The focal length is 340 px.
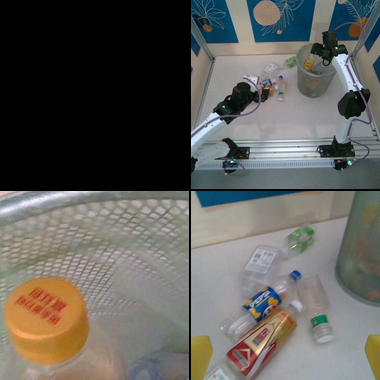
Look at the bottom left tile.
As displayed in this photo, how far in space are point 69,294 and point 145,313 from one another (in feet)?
0.202

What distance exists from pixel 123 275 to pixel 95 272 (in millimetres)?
11

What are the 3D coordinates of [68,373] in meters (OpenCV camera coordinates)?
(-0.011, 0.037, 0.142)

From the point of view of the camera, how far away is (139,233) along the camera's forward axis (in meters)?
0.114

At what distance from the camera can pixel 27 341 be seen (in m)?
0.115

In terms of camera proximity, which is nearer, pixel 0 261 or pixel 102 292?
pixel 0 261

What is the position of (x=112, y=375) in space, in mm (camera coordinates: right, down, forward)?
(8, 41, 152)

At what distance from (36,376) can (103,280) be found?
5.0cm

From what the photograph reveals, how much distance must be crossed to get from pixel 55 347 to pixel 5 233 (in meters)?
0.042

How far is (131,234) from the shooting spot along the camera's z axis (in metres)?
0.115

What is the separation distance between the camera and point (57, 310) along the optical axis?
0.384 ft

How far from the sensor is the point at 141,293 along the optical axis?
0.152 m

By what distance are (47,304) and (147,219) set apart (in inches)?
1.75

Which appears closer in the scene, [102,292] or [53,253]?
[53,253]

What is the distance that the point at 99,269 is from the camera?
136 mm

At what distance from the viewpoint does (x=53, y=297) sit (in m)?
0.120

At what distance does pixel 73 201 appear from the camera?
0.342 ft

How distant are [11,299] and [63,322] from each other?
0.023 metres

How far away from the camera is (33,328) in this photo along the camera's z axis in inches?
4.54

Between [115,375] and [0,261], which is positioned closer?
[0,261]

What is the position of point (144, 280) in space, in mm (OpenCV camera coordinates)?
(21, -2, 141)
